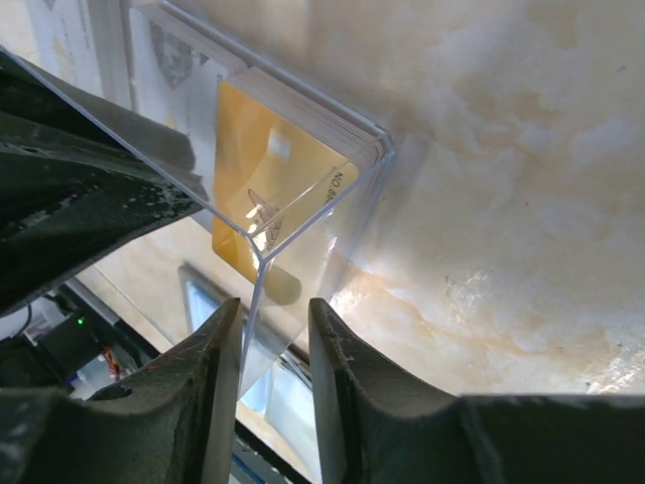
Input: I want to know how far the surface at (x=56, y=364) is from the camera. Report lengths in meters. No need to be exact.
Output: 0.49m.
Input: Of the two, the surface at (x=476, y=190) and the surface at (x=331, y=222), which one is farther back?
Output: The surface at (x=331, y=222).
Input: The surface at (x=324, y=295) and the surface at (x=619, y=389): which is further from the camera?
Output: The surface at (x=324, y=295).
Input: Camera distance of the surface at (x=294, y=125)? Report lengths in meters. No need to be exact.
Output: 0.13m.
